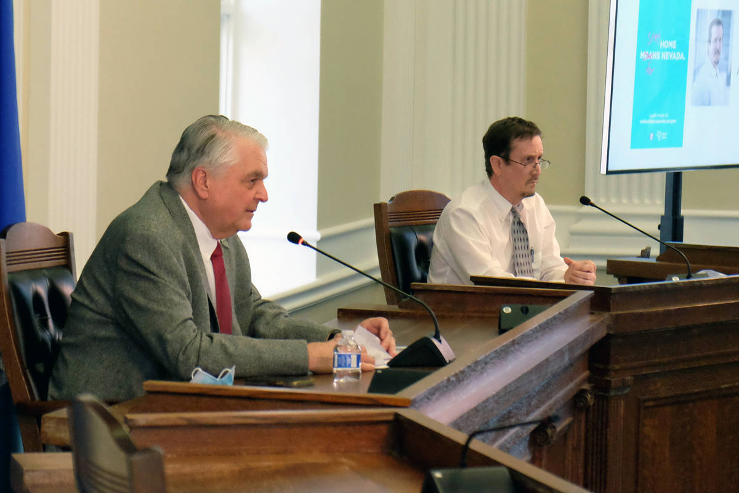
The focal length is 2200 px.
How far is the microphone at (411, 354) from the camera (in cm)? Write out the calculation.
Opposite edges: (292, 230), (401, 367)
Actual span across the line of sight ≈ 30.9 cm
Span in pixels = sqrt((401 - 292)^2 + (367 - 230)^2) = 175 px
Depth = focal length * actual span / span in pixels = 2200 * 30.9 / 175 = 388.5 cm
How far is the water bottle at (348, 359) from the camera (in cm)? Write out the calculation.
Opposite edges: (347, 330), (346, 382)
Actual span across the line of sight ≈ 9.2 cm
Span in pixels = sqrt((347 - 346)^2 + (382 - 330)^2) = 52 px
Depth = focal length * actual span / span in pixels = 2200 * 9.2 / 52 = 389.2 cm
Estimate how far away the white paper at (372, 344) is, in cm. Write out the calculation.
Opposite edges: (356, 327), (387, 367)
Actual span across the line of sight ≈ 9.2 cm
Span in pixels = sqrt((387 - 356)^2 + (367 - 327)^2) = 51 px
Depth = focal length * actual span / span in pixels = 2200 * 9.2 / 51 = 396.9 cm
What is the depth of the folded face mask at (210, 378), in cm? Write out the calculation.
Opposite edges: (190, 376), (234, 376)
Actual span across the line of sight ≈ 7.3 cm
Span in pixels = 234 - 190 = 44 px
Depth = focal length * actual span / span in pixels = 2200 * 7.3 / 44 = 365.0 cm
